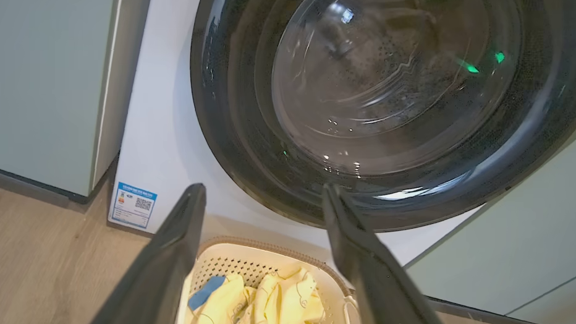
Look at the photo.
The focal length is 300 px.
Query: Pixel (387,62) is how far from the camera? Reply in plain English.
Result: Pixel (387,62) lies at roughly 39.6 centimeters from the camera.
Query: How far is pixel (492,290) away from pixel (417,313)? Reply in plain English.
Result: The distance from pixel (492,290) to pixel (417,313) is 86.5 centimeters.
Query: What's nearer the camera in this picture, pixel (492,290) or pixel (48,107)? Reply in plain English.
Result: Comparing pixel (492,290) and pixel (48,107), the smaller distance from the camera belongs to pixel (48,107).
Query: Work out how far pixel (417,313) is from the camera's viewpoint. Reply in plain English.
Result: The camera sees pixel (417,313) at a depth of 6.3 centimeters.
Query: quick q: pixel (229,17) farther from cam than pixel (264,94)?
Result: no
Query: the depth at pixel (55,12)? Reply in plain English.
Result: The camera's distance to pixel (55,12) comes out to 31.9 centimeters.
